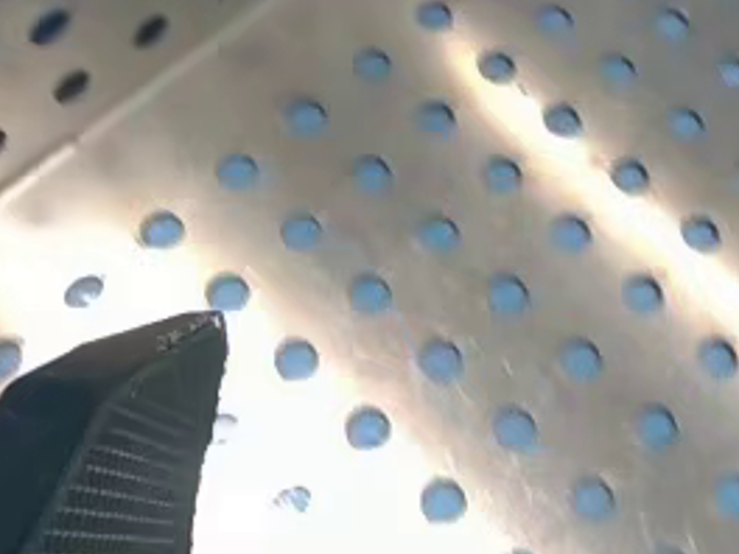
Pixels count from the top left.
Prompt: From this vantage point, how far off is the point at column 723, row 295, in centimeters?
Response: ~19.1 centimeters

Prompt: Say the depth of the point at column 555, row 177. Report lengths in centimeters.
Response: ~19.9 centimeters

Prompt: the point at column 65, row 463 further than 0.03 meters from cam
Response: yes

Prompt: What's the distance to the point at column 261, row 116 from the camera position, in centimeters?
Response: ~20.0 centimeters

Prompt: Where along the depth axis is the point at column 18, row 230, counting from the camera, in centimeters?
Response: ~19.1 centimeters

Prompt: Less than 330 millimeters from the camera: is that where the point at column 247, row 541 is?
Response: yes

